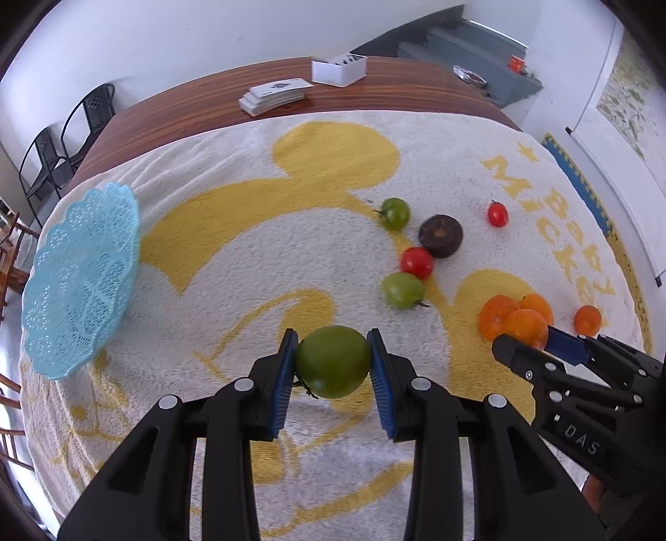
Does the green fruit near (334,356) stretch wider than 20mm?
(A) Yes
(B) No
Answer: A
Tell me the distance from the viewpoint to the towel.
(A) 119mm
(B) 428mm
(C) 226mm
(D) 812mm
Answer: C
From the camera, how far is the white box?
(A) 356mm
(B) 504mm
Answer: A
